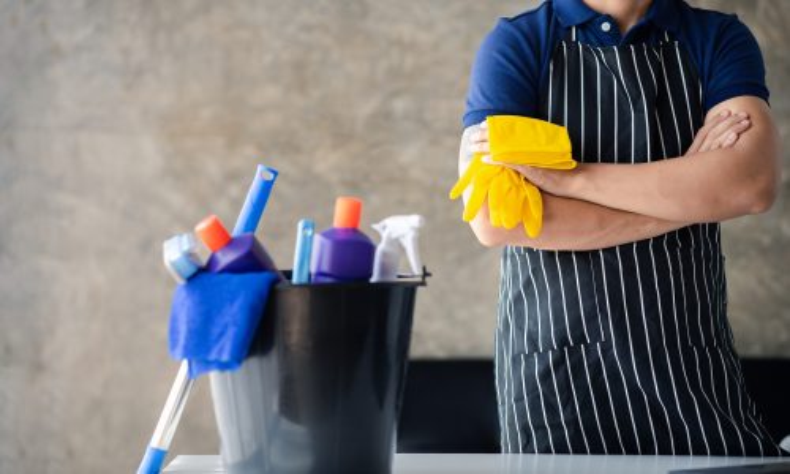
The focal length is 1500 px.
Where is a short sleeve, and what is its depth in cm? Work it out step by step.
Pixel: (503, 76)
Edges: (482, 120), (515, 29)
Size in pixels = √((515 − 482)² + (120 − 29)²) = 97 px
Physical size ≈ 18.1 cm
Distance from the camera = focal length × physical size / size in pixels = 1500 × 18.1 / 97 = 279.9 cm
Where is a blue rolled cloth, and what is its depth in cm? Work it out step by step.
Pixel: (217, 318)
Edges: (182, 359), (256, 272)
Size in pixels = √((256 − 182)² + (359 − 272)²) = 114 px
Physical size ≈ 13.2 cm
Distance from the camera = focal length × physical size / size in pixels = 1500 × 13.2 / 114 = 173.7 cm
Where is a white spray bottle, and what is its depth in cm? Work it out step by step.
Pixel: (391, 245)
Edges: (384, 280), (408, 215)
Size in pixels = √((408 − 384)² + (280 − 215)²) = 69 px
Physical size ≈ 8.2 cm
Distance from the camera = focal length × physical size / size in pixels = 1500 × 8.2 / 69 = 178.3 cm
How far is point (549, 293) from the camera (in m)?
2.70
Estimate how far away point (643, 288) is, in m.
2.68
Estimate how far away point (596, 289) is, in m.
2.67
